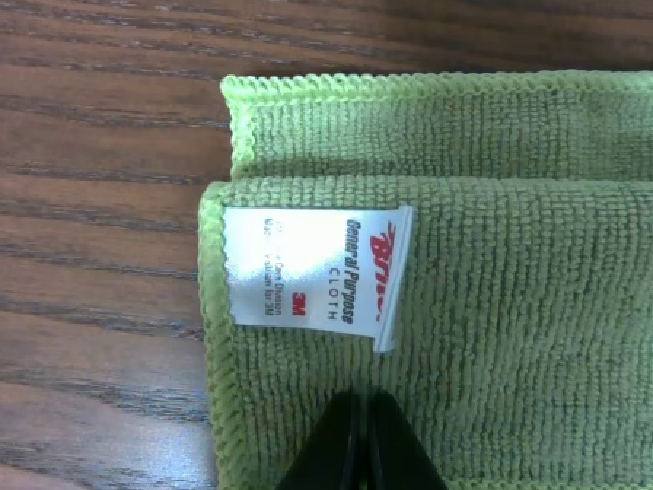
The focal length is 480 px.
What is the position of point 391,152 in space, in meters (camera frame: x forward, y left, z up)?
(0.097, -0.013, 0.019)

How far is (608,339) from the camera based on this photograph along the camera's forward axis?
84 millimetres

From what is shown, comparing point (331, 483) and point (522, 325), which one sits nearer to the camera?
point (331, 483)

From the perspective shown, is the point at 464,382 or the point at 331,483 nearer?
the point at 331,483

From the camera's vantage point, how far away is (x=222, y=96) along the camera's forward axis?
10.3 centimetres

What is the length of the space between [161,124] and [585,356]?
0.098 meters

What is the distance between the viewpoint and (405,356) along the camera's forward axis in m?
0.088

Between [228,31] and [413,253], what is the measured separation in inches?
2.50

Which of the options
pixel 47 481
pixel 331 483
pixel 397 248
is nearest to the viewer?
pixel 331 483

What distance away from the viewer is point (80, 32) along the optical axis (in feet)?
0.347

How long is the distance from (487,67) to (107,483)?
0.120 meters

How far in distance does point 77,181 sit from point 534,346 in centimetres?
9.9

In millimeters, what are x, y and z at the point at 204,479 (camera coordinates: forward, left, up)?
(101, 26, -49)

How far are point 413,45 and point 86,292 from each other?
8.8 centimetres

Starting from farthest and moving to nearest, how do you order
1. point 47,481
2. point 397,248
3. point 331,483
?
point 47,481
point 397,248
point 331,483

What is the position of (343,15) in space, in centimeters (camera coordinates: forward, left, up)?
(10.3, -0.4, 5.0)

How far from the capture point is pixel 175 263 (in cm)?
10.3

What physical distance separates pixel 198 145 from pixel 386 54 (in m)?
0.045

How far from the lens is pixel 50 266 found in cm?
10.4

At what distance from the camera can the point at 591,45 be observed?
10.0 cm

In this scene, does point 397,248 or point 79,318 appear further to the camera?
point 79,318

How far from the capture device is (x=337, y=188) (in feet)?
0.280

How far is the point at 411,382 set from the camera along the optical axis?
8.8cm
